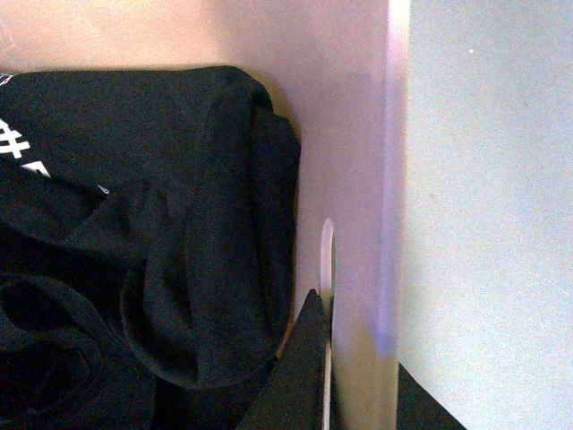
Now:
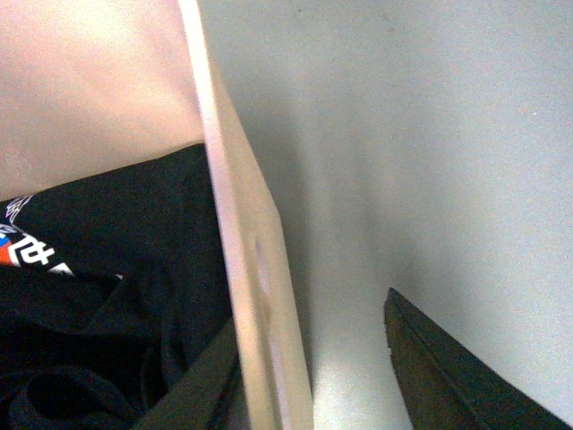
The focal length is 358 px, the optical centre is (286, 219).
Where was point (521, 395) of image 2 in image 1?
on the gripper
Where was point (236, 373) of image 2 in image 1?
on the gripper
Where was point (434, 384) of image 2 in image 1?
on the gripper
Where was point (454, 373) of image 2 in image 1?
on the gripper
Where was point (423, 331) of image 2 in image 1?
on the gripper
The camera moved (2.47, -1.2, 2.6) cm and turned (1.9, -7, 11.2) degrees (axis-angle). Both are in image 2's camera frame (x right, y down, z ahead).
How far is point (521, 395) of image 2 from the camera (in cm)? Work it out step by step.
Same point in image 1: it moves with the camera, so can't triangulate
Depth by eye ≈ 6.1 cm
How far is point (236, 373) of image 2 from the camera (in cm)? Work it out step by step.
Same point in image 1: it moves with the camera, so can't triangulate
Depth by eye ≈ 7.9 cm
